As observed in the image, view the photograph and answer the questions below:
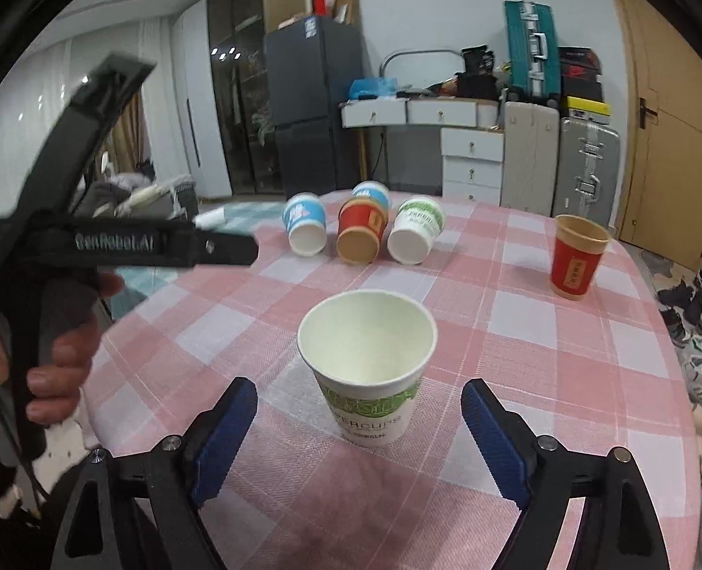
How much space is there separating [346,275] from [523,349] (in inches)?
8.84

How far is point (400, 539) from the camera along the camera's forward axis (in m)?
0.117

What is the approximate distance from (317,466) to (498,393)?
0.146m

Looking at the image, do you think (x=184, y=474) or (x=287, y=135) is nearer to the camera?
(x=184, y=474)

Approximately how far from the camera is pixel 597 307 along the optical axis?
0.260m

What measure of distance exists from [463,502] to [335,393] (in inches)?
4.28

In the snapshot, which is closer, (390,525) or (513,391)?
(390,525)

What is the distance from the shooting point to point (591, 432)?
0.144 m

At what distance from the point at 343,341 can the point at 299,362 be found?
3.45 inches

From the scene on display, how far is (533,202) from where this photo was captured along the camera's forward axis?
4.453 feet

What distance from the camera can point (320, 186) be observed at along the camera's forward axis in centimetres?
205.1

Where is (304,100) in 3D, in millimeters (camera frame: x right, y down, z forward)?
(-326, -1282, 1720)

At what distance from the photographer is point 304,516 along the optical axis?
135 mm

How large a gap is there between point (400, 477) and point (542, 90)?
5.769 ft

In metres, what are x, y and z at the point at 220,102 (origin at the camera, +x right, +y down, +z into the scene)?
(-1.232, -1.741, 2.165)

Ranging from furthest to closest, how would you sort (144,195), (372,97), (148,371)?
1. (372,97)
2. (144,195)
3. (148,371)

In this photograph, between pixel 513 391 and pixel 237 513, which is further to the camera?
pixel 513 391

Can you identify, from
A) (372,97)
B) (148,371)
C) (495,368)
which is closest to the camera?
(495,368)

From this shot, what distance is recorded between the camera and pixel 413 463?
6.34 inches

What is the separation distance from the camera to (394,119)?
1.511 meters

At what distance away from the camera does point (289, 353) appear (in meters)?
0.261

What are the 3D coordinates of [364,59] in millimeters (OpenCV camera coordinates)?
(87, -1768, 1783)

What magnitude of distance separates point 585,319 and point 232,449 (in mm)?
345
